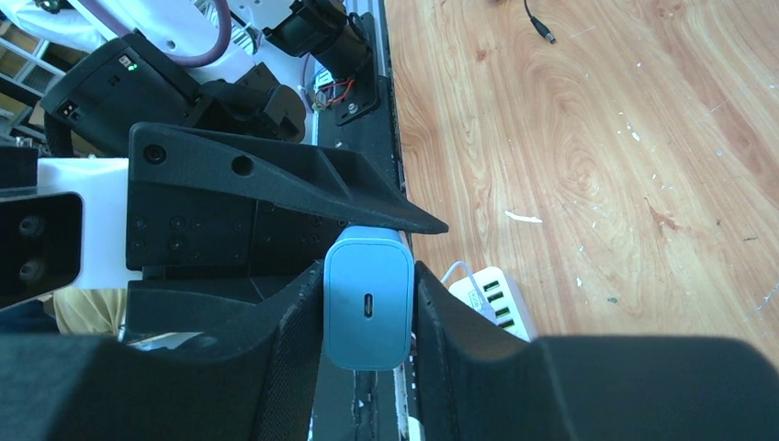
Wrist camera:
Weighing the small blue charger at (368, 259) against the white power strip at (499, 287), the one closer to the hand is the small blue charger.
